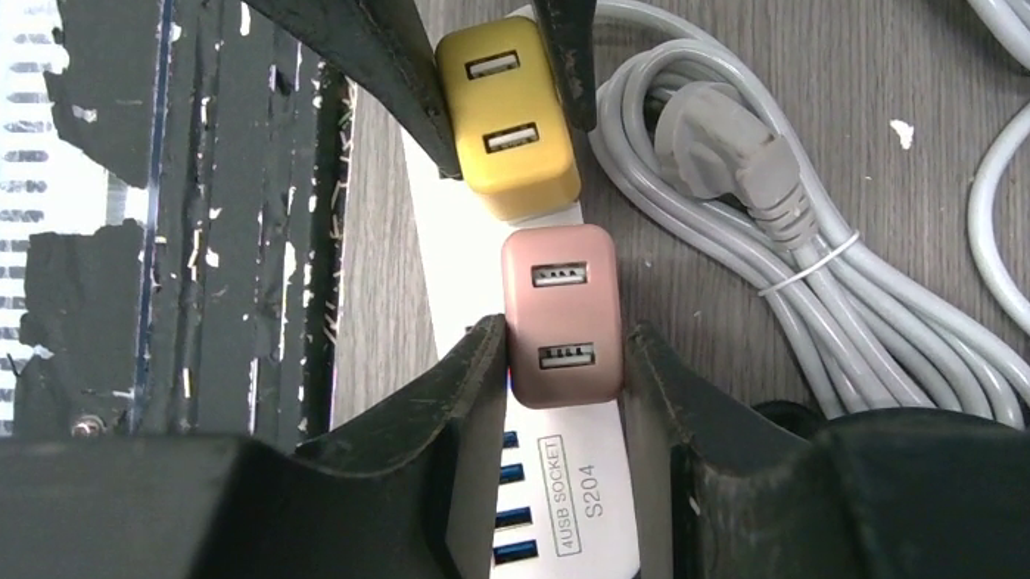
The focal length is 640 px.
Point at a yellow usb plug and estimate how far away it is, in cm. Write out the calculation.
Location: (513, 143)
Opposite edges: (454, 133), (558, 107)
Span in pixels = √((558 - 454)² + (133 - 107)²) = 107 px
Physical span ≈ 2.4 cm
Depth = focal length × physical span / span in pixels = 640 × 2.4 / 107 = 14.4 cm
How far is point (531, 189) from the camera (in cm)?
14.8
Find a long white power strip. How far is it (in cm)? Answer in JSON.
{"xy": [565, 535], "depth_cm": 18.0}
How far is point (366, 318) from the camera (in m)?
0.221
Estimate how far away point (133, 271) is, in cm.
22.4
